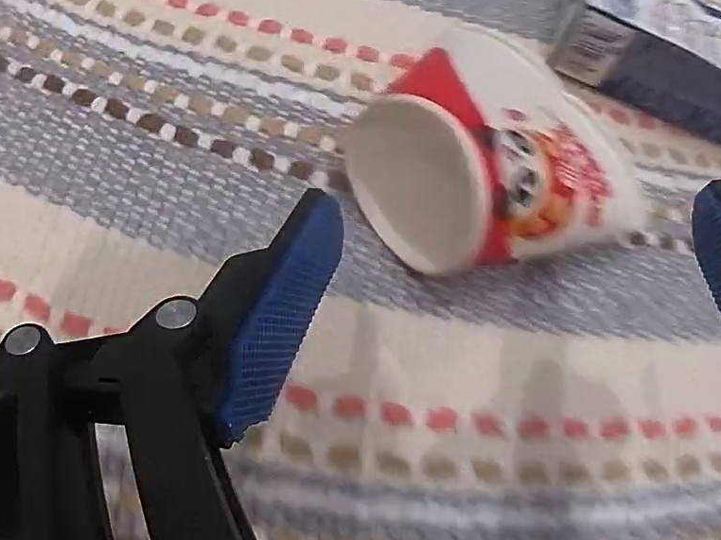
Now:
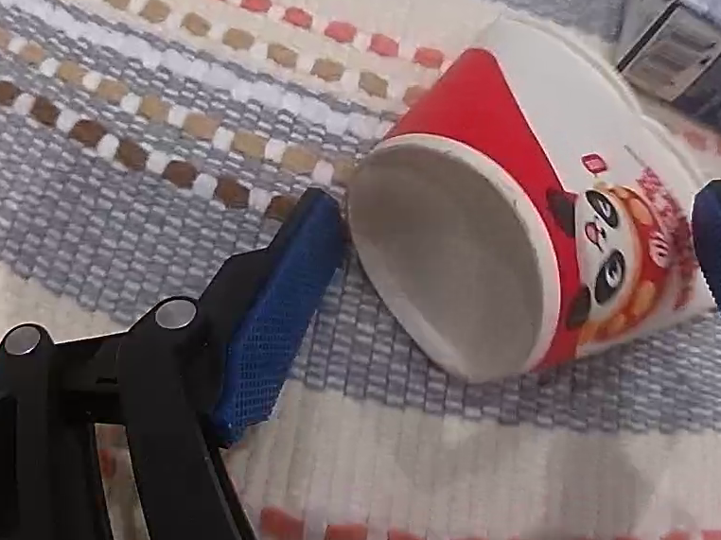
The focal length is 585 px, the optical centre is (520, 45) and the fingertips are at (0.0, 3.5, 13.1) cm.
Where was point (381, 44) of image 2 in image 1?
[366, 53]
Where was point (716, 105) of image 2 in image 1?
[631, 86]
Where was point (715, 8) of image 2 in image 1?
[620, 8]
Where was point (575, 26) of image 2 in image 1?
[517, 32]
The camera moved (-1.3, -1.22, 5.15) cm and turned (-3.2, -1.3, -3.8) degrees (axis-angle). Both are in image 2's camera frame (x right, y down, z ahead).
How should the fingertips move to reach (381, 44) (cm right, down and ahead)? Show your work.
Match in image 1: (366, 53)
Lens distortion: small
With the camera's turn undone = (366, 53) rotated by (3.2, 1.3, 3.8) degrees = (381, 11)
Disparity in y = 11 - 44 = -33 px
Pixels from centre = 11 - 45 = -34 px
Depth = (focal length * move down - pixels from centre * move ahead) / disparity = (585 * (-1.22) - (-34) * 5.15) / (-33) = (-713.7 - (-175.1)) / (-33) = -538.6 / (-33) = 16.3 cm
Right of the camera = (x - centre x) * depth / focal length = (381 - 520) * 16.3 / 585 = -3.9 cm
Down from the camera = (y - centre y) * depth / focal length = (44 - 45) * 16.3 / 585 = 0.0 cm
From the fingertips = (right, down, depth) - fingertips = (-3.9, 0.0, 16.3) - (0.0, 3.5, 13.1) = (-3.9, -3.5, 3.2) cm
Between the fingers? no
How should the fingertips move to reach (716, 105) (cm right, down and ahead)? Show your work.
Match in image 1: (631, 86)
Lens distortion: too large to triangulate
Depth by eye ≈ 17.7 cm
Right of the camera ≈ 6.2 cm
Down from the camera ≈ 1.9 cm
From the fingertips = (right, down, depth) - fingertips = (6.2, 1.9, 17.7) - (0.0, 3.5, 13.1) = (6.2, -1.6, 4.6) cm
Between the fingers? no
